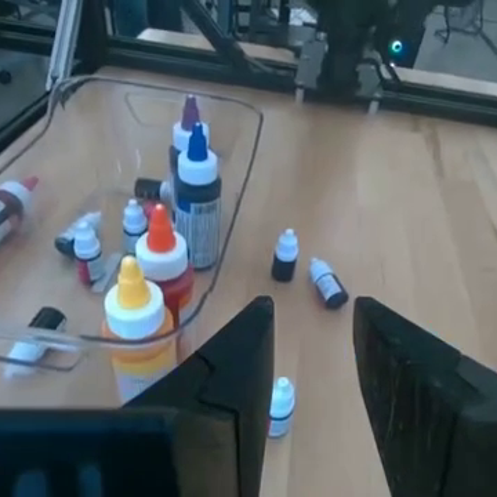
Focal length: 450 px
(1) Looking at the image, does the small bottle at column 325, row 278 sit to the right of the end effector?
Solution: Yep
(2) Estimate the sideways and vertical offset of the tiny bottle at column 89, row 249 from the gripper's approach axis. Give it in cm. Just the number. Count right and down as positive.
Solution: -14.5, 5.7
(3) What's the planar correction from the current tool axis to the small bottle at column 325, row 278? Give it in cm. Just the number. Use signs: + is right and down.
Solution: 2.6, 9.0
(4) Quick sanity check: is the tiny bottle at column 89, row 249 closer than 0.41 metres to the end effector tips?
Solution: Yep
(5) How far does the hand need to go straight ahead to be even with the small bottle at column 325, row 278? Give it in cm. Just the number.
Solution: 22.4
